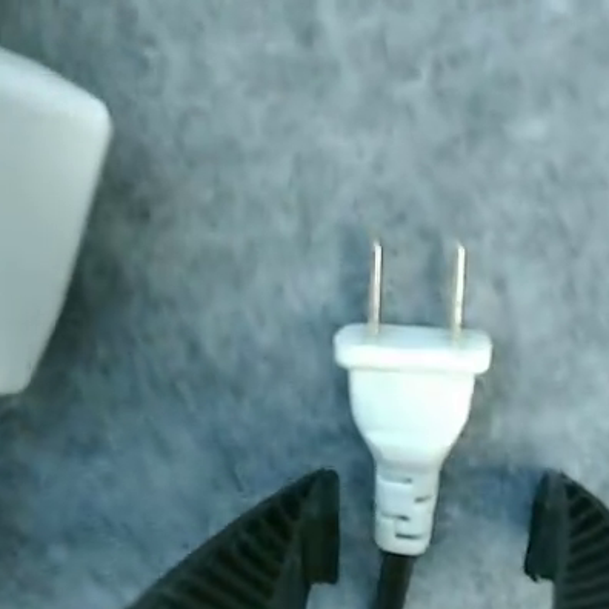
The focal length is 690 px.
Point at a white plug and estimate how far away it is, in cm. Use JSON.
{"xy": [411, 372], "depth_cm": 11.9}
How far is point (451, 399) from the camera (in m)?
0.120
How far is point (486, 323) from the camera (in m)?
0.125
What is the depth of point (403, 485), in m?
0.127
